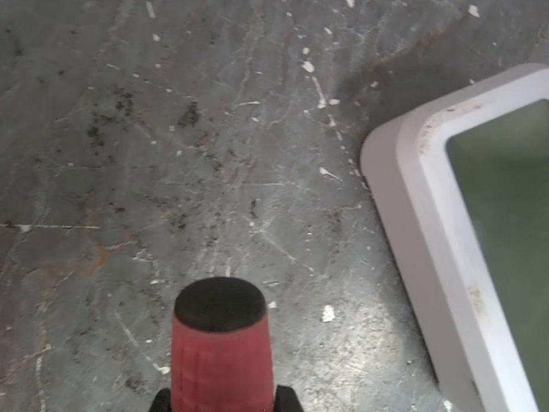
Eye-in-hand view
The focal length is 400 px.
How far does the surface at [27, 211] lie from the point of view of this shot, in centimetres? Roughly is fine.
Around 18 centimetres.

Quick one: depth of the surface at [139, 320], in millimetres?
That's 187 millimetres.

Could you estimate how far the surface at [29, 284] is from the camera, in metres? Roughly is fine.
The camera is 0.18 metres from the surface at [29, 284].

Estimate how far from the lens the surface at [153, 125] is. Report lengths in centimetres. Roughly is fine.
Looks like 18 centimetres.

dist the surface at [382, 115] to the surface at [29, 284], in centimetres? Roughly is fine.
My estimate is 19 centimetres.

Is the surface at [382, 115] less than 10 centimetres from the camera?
No

